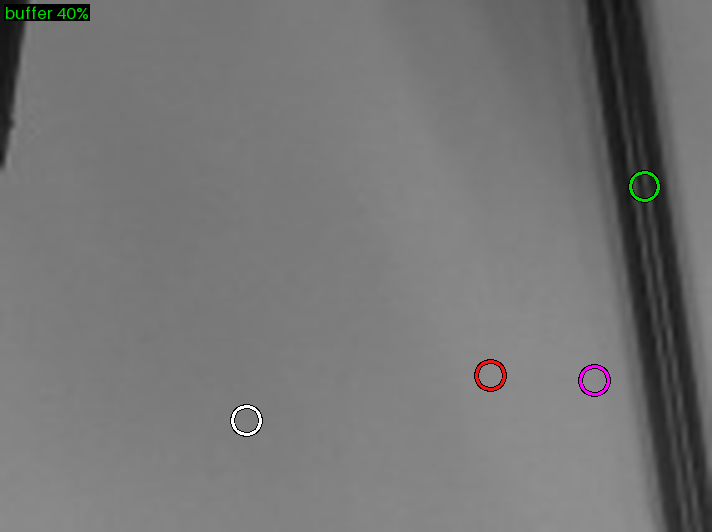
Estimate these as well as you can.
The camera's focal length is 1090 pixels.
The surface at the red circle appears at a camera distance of 16.0 centimeters.
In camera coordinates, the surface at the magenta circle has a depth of 15.7 centimeters.
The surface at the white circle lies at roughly 16.9 centimeters from the camera.
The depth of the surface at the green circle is 14.9 centimeters.
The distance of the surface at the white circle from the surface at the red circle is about 3.8 centimeters.
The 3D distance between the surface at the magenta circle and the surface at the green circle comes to 3.0 centimeters.
